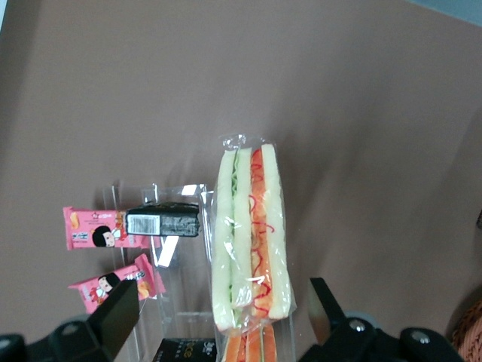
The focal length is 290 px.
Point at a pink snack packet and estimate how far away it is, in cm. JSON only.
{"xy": [89, 228], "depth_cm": 37.2}
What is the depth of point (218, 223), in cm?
21.5
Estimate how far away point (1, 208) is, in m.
0.448
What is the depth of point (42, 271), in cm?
45.6
